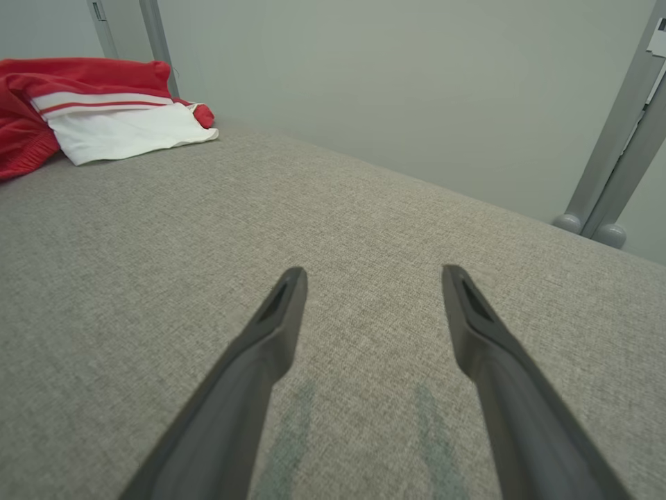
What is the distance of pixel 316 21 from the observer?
1.776ft

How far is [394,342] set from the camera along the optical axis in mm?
148

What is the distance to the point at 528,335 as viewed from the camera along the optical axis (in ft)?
0.497

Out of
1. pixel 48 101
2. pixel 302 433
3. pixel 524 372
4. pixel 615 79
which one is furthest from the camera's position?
pixel 615 79

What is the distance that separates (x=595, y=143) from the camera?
402 millimetres

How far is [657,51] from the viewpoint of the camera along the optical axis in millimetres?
327

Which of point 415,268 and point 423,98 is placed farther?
point 423,98

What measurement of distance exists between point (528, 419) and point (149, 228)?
219mm

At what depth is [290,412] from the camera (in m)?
0.124

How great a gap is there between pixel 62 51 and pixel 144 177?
62.9cm

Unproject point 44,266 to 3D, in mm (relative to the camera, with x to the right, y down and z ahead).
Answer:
(-153, 9, 189)

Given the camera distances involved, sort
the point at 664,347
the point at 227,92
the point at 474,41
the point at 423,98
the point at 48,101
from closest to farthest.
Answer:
the point at 664,347 → the point at 48,101 → the point at 474,41 → the point at 423,98 → the point at 227,92

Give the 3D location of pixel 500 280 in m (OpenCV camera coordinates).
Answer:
(0.092, 0.017, 0.181)

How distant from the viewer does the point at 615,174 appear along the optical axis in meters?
0.414

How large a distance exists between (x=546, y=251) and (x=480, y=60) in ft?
1.133

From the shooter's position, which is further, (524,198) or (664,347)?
(524,198)

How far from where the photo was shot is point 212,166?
28.6cm

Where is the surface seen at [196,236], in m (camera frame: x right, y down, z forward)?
(-0.080, -0.008, 0.209)

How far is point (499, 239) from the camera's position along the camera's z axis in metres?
0.215

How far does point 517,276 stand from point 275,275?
0.135 metres

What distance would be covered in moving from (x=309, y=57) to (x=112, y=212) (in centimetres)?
47.8

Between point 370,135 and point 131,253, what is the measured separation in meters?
0.478
